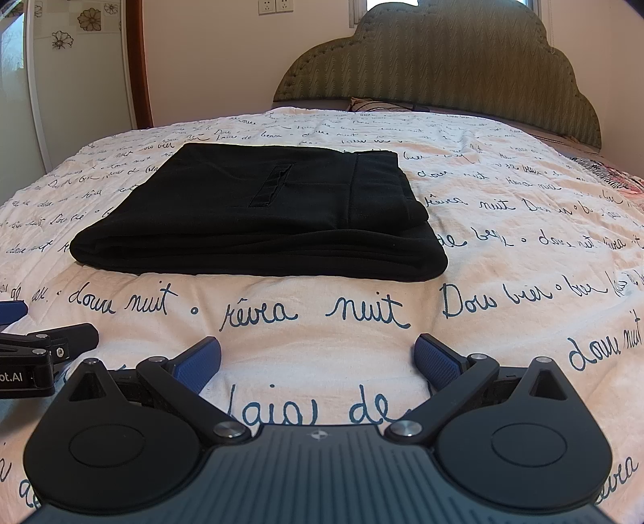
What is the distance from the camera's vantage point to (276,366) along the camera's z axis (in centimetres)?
12.7

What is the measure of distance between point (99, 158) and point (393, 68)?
4.252 ft

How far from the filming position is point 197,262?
0.575ft

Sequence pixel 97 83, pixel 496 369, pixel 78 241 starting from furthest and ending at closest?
1. pixel 97 83
2. pixel 78 241
3. pixel 496 369

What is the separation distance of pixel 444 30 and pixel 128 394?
5.472ft

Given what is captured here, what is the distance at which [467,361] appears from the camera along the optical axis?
0.09 metres

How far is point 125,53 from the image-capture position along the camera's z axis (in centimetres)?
101.1

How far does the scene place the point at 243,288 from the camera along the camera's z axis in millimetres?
165

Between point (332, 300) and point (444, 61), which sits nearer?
point (332, 300)

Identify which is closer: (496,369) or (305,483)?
(305,483)

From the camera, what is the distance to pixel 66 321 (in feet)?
0.45

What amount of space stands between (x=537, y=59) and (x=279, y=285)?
189.5cm

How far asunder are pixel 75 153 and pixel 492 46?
6.621ft

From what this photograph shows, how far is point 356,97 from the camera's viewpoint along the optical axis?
1271 millimetres

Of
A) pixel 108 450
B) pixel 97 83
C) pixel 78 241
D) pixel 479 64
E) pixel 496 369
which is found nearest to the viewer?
pixel 108 450

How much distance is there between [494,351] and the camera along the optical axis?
0.418ft

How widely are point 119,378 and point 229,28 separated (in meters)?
1.65

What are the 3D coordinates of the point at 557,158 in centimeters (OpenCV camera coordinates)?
(52.2, -25.5, 48.3)

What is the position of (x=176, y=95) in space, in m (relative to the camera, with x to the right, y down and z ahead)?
(-0.787, -0.955, 1.283)

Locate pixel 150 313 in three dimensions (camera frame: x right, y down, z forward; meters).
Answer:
(-0.095, 0.022, 0.146)

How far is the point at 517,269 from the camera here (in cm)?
17.7

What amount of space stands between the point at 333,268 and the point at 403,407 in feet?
0.29
